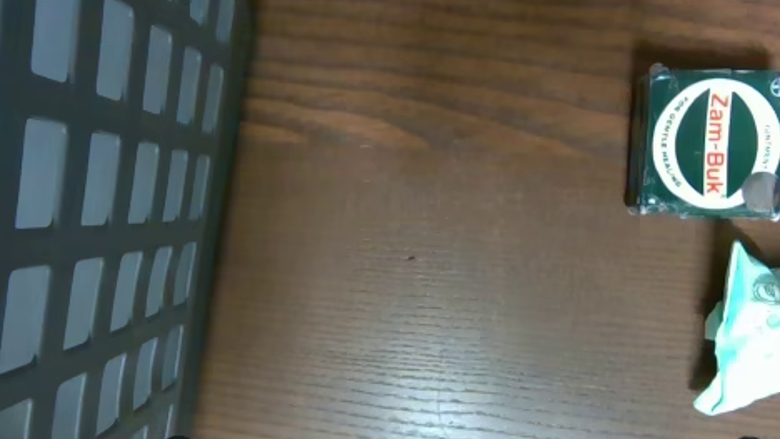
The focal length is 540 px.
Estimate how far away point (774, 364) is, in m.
0.234
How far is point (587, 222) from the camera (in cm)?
26.3
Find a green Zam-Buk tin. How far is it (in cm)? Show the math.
Position in the image: (710, 134)
Opposite edges: (707, 215), (714, 70)
Size in pixels = √((714 − 707)² + (215 − 70)²) = 145 px
Actual size ≈ 6.2 cm
Depth = focal length × actual size ÷ size in pixels = 540 × 6.2 ÷ 145 = 23.1 cm
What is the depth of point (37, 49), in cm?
13.0
